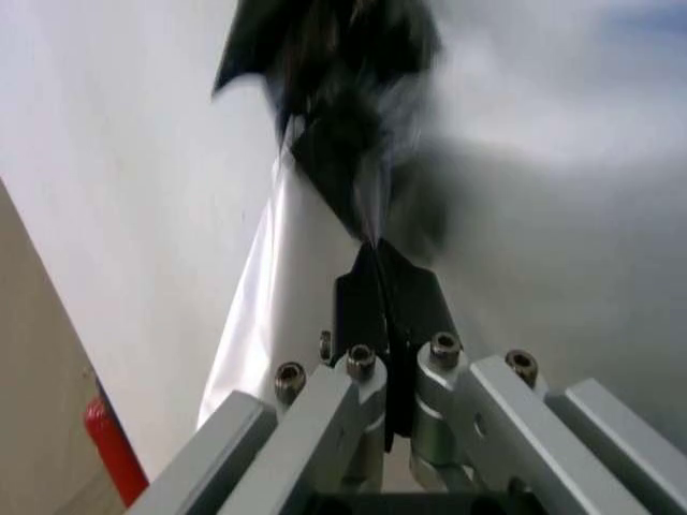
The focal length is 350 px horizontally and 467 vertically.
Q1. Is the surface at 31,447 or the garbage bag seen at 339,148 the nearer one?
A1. The garbage bag seen at 339,148

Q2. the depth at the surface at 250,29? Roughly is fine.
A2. 121 mm

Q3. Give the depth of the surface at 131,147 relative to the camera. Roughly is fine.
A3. 318 mm

